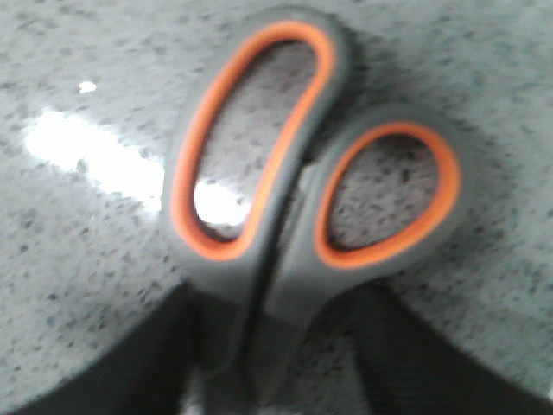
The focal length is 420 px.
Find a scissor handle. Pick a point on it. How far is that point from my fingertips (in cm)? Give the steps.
Where the fingertips would meet: at (282, 313), depth ≈ 11.7 cm
Scissor handle: at (225, 268), depth ≈ 11.2 cm
Forward = object depth − fingertip depth = 11.2 − 11.7 = -0.5 cm
Right of the fingertips ≈ -1.5 cm
Down from the fingertips ≈ -1.3 cm
Distance = √(forward² + right² + down²) = √((-0.5)² + (-1.5)² + (-1.3)²) = 2.0 cm
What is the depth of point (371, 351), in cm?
10.2
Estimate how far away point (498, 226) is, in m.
0.118
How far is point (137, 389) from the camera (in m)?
0.068
